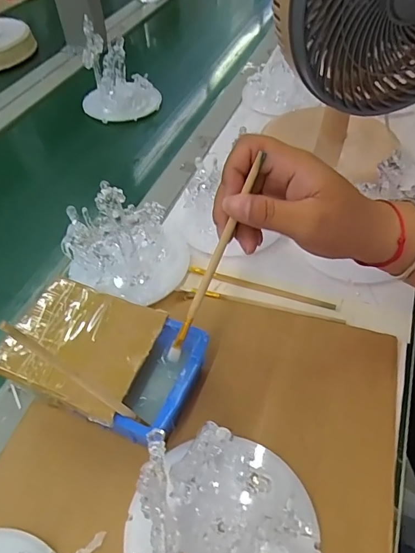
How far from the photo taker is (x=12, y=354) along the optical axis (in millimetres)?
333

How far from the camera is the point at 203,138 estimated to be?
64.4cm

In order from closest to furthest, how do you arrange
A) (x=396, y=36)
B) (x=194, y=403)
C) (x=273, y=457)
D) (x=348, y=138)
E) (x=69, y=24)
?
(x=273, y=457)
(x=194, y=403)
(x=396, y=36)
(x=348, y=138)
(x=69, y=24)

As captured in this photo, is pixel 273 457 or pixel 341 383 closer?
pixel 273 457

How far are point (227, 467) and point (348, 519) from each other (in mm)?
95

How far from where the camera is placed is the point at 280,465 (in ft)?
1.046

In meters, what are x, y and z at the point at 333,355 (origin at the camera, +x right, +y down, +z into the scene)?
(0.114, 0.072, 0.385)

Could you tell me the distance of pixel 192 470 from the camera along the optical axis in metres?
0.306

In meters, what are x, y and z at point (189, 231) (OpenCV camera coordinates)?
(-0.020, -0.051, 0.482)

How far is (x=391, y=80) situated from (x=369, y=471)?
0.367 meters

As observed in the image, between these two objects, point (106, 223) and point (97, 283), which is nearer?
point (106, 223)

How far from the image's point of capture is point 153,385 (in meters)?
0.354

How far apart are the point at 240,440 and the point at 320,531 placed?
81mm

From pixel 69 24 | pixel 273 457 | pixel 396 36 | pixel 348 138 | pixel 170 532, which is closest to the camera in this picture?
pixel 170 532

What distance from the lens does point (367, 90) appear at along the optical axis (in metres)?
0.433

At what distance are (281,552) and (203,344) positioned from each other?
0.494 ft

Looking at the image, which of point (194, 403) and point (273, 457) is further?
point (194, 403)

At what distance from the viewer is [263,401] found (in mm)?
358

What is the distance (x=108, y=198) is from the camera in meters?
0.358

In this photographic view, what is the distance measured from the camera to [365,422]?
343mm

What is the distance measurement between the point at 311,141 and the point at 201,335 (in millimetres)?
383

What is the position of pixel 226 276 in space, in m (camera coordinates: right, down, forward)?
(0.020, 0.000, 0.453)

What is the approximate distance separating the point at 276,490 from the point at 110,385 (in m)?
0.142
